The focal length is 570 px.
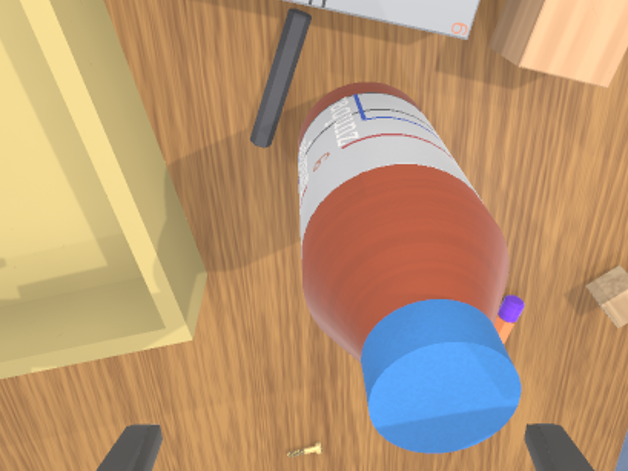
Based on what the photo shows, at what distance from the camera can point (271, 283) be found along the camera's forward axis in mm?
261

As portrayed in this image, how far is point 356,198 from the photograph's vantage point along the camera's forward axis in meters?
0.136

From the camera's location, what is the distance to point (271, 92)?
20.9cm

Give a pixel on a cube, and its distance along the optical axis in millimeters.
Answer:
[619,296], 251 millimeters

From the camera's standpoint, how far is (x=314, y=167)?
173mm

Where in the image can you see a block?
(568,20)

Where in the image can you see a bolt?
[307, 450]

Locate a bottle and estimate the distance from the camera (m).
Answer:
[404, 269], 0.122 m

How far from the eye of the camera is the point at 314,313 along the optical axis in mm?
148

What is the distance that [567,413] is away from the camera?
0.312 meters

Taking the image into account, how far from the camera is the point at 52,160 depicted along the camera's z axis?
224mm

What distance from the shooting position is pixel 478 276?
0.412 feet

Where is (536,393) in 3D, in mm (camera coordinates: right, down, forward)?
(119, 84, 303)
